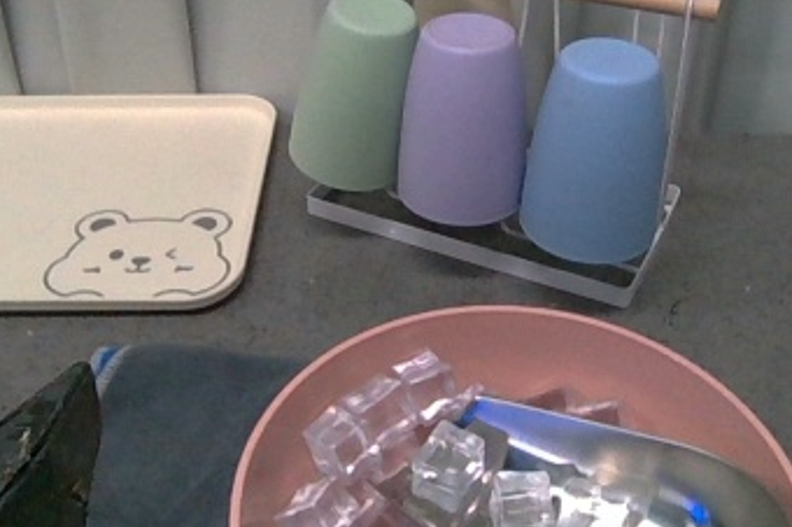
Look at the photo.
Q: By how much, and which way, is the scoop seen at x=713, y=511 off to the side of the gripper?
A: My estimate is 10.3 centimeters right.
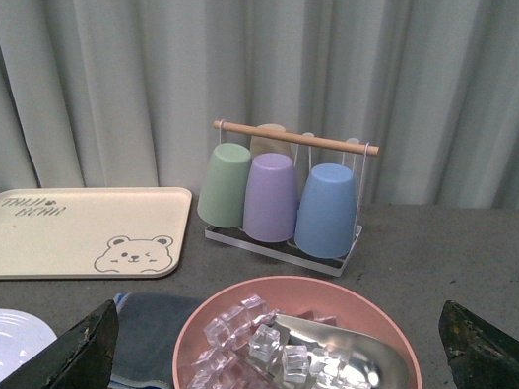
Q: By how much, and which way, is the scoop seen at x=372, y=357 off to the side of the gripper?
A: My estimate is 10.0 centimeters right.
